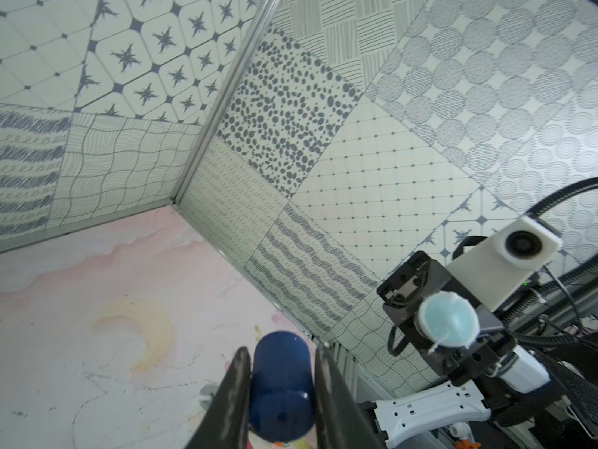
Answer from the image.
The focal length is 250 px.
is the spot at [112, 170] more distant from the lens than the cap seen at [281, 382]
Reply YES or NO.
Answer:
YES
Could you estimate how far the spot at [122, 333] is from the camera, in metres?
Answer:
The distance from the camera to the spot at [122, 333] is 0.469 m.
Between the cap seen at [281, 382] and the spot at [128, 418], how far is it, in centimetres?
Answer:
Measured in 3D, the distance from the spot at [128, 418] to the cap seen at [281, 382] is 47.2 cm.
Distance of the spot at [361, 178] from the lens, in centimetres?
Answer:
The spot at [361, 178] lies at roughly 71.1 cm from the camera.
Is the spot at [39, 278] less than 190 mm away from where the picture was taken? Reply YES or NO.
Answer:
NO
